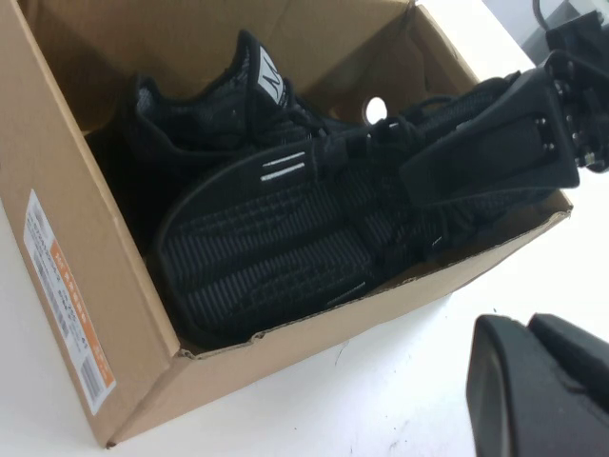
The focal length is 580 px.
[request] How far into the scene is the orange-and-white label at (68,302), counting from the camera?
[reply] Close to 11.2 inches.
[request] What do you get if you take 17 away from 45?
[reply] Taking 17 away from 45 leaves 28.
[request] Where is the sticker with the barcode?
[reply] The sticker is on the outside of the cardboard box, on its left side.
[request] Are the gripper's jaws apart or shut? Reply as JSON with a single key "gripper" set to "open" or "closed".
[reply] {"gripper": "open"}
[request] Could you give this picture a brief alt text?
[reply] Black mesh items in a cardboard box
